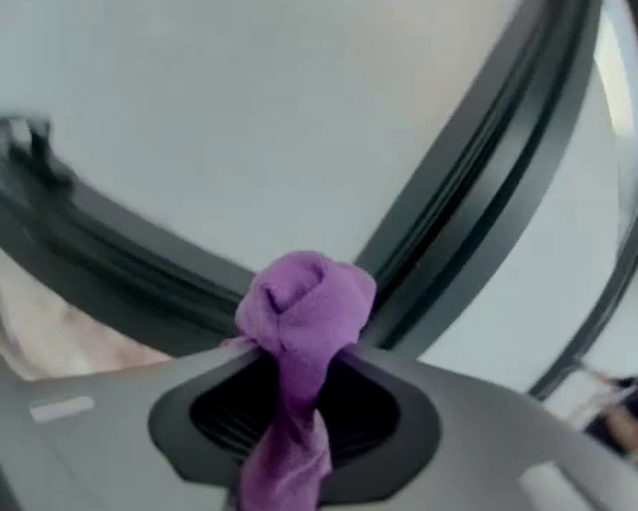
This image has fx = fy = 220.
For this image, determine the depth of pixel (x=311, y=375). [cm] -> 9.1 centimeters
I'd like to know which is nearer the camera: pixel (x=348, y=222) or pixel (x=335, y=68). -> Pixel (x=335, y=68)
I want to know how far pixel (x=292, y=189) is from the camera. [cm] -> 28.0 centimeters
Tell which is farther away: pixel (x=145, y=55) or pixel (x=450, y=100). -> Pixel (x=450, y=100)
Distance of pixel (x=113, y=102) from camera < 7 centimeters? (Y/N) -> N
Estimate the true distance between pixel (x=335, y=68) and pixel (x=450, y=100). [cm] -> 17.6 centimeters
